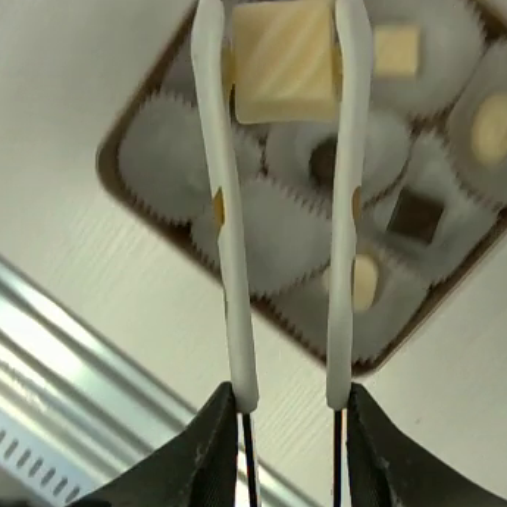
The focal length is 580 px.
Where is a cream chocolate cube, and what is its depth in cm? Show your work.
Location: (284, 40)
Opposite edges: (236, 64), (333, 60)
Size in pixels = sqrt((333 - 236)^2 + (64 - 60)^2) = 97 px
Physical size ≈ 2.2 cm
Depth = focal length * physical size / size in pixels = 580 * 2.2 / 97 = 13.2 cm
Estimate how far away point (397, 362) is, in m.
0.355
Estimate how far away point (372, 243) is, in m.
0.316
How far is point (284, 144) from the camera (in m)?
0.307
